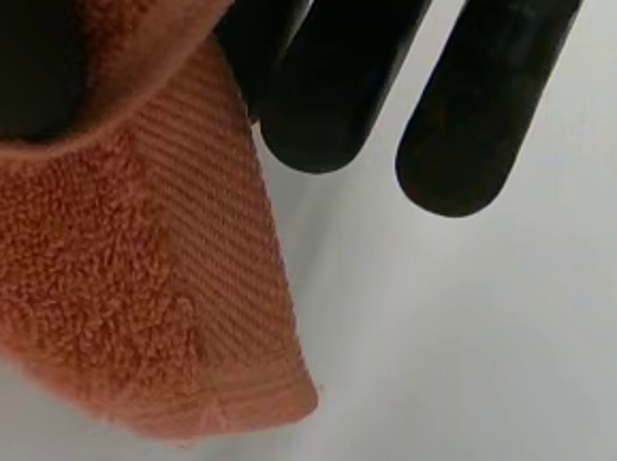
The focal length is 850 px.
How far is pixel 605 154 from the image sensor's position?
310 millimetres

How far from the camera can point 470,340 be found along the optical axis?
251 mm

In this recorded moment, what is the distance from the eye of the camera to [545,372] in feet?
0.861

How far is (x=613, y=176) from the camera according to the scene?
30.8 cm

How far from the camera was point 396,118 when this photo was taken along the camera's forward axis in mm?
258

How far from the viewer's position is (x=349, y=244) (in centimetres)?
23.9

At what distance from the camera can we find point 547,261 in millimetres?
277

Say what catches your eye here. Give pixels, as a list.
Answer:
- hem [231,257]

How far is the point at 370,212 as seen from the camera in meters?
0.247
